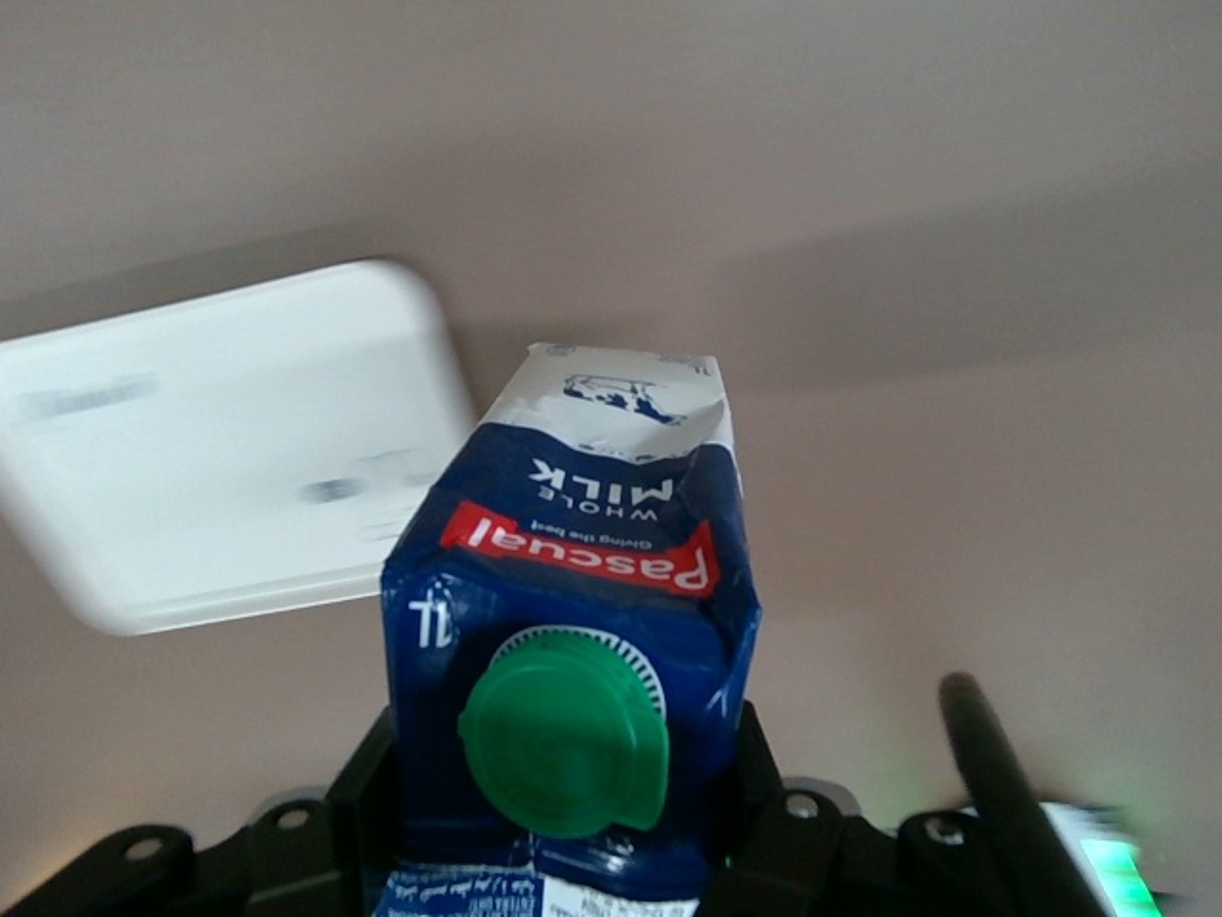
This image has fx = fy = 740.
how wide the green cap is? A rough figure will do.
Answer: 0.03 m.
